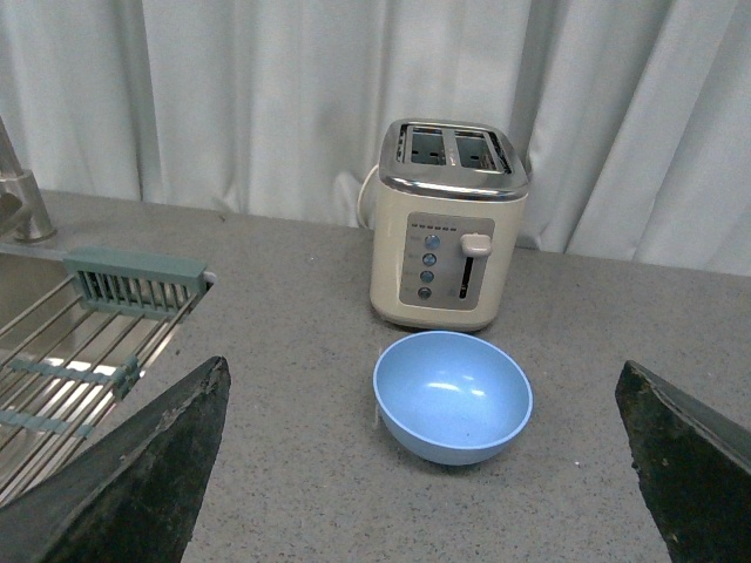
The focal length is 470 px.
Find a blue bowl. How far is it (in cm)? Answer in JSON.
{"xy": [452, 395], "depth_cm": 45.7}
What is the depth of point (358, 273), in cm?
64.4
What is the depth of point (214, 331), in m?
0.528
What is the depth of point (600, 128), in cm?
62.8
